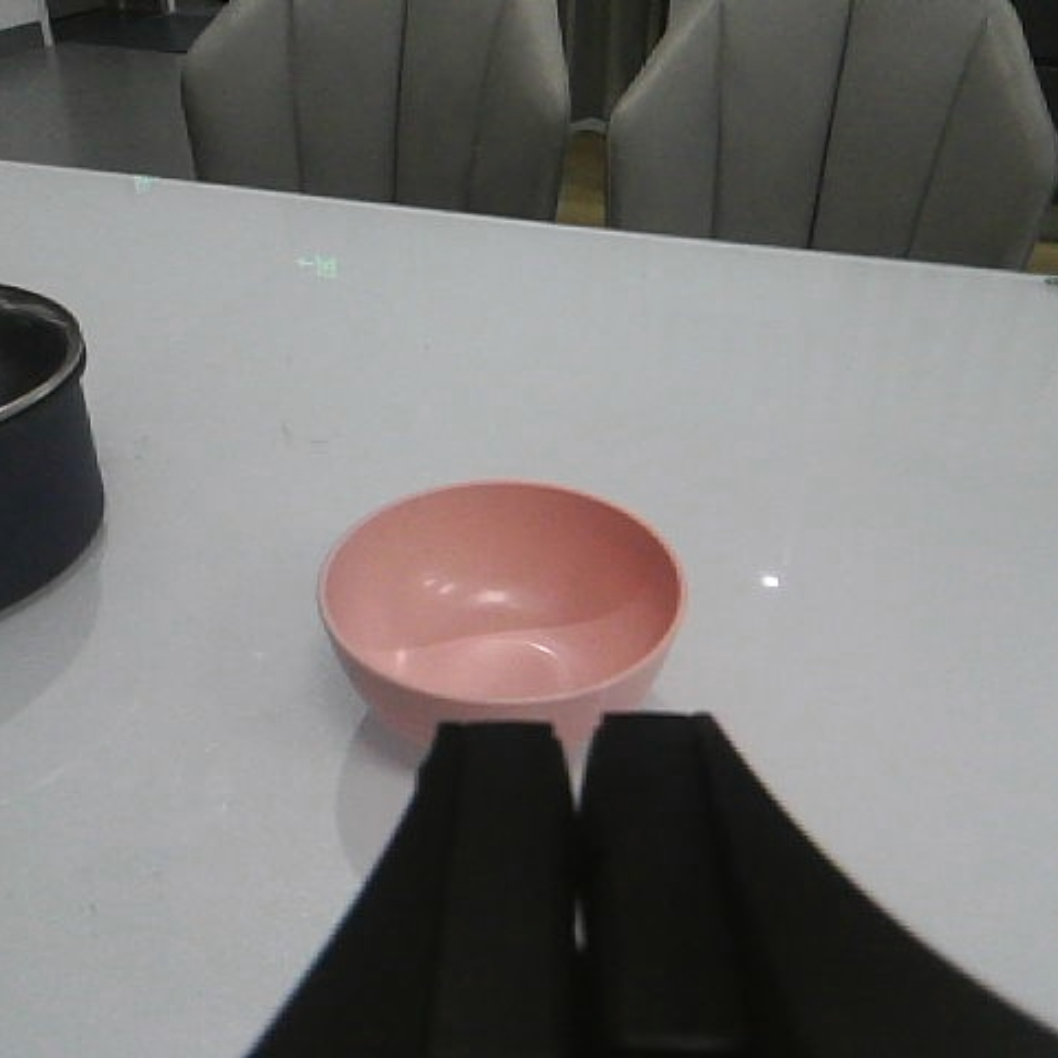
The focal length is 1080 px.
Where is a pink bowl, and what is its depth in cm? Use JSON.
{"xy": [486, 600], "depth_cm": 45.0}
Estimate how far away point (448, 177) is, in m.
1.367
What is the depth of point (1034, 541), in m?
0.540
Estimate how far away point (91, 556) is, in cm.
49.9
